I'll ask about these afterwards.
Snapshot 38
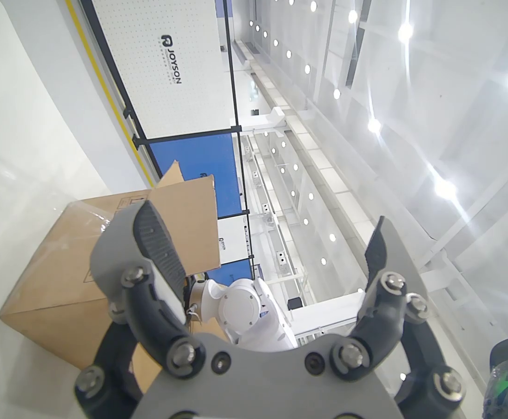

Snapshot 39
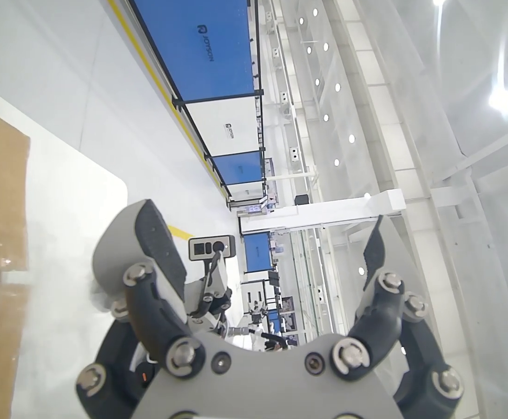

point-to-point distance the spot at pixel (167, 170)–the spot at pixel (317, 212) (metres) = 4.2
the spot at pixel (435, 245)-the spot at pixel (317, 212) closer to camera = spot at pixel (435, 245)
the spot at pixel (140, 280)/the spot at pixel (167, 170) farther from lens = spot at pixel (167, 170)
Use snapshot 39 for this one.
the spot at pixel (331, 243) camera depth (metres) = 7.2
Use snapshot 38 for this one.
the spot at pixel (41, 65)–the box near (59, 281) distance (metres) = 1.6
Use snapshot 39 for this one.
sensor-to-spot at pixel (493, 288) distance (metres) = 3.4
